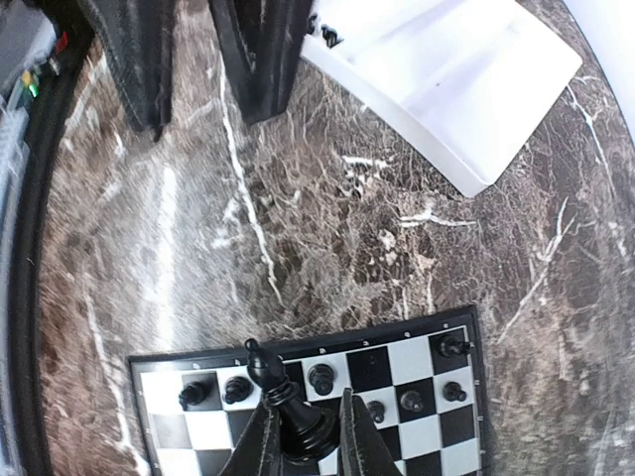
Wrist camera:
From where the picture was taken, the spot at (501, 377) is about 24.4 centimetres away.
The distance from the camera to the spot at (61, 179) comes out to 28.5 centimetres.
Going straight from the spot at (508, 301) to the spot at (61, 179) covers 44.5 centimetres.
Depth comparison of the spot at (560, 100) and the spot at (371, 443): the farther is the spot at (560, 100).
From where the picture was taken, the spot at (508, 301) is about 25.7 centimetres away.
